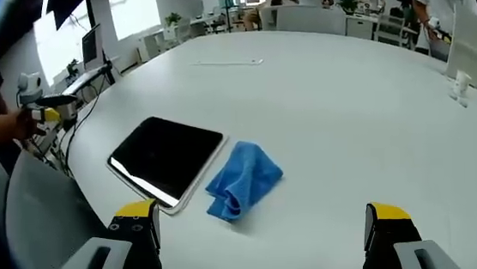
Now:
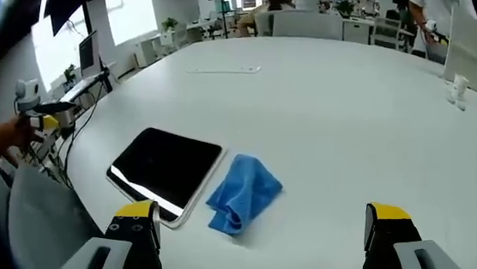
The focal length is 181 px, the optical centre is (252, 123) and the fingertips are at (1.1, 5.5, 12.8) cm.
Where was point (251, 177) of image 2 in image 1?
[251, 163]
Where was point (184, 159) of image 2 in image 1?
[184, 147]
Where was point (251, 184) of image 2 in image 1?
[251, 170]
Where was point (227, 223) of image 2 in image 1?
[226, 208]
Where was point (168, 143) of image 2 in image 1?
[170, 131]
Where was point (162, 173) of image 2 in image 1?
[162, 160]
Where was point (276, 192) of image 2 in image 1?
[276, 180]
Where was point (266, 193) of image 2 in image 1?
[266, 180]
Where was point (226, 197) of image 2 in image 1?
[226, 183]
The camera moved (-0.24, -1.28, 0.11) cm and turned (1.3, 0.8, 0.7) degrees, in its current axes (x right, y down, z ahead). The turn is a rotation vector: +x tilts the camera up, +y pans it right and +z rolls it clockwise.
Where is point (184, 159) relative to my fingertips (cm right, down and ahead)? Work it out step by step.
Same point in image 1: (184, 147)
Lens distortion: small
With the camera's turn undone = (184, 147) rotated by (-1.3, -0.8, -0.7) degrees = (181, 152)
Shift in y = 152 - 159 = -7 px, too small to triangulate
Estimated depth ~ 28.8 cm
Right of the camera ~ -11.7 cm
Down from the camera ~ 6.0 cm
Offset = (right, down, depth) - fingertips = (-11.7, 6.0, 28.8) - (1.1, 5.5, 12.8) = (-12.8, 0.5, 16.0) cm
If I closed now, would that point be between the fingertips? no
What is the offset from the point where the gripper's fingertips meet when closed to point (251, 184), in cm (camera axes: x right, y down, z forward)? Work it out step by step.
Same point in image 1: (251, 170)
Lens distortion: too large to triangulate
Estimated depth ~ 21.8 cm
Right of the camera ~ -0.1 cm
Down from the camera ~ 7.6 cm
Offset = (right, down, depth) - fingertips = (-0.1, 7.6, 21.8) - (1.1, 5.5, 12.8) = (-1.2, 2.1, 9.0) cm
If I closed now, would that point be between the fingertips? no
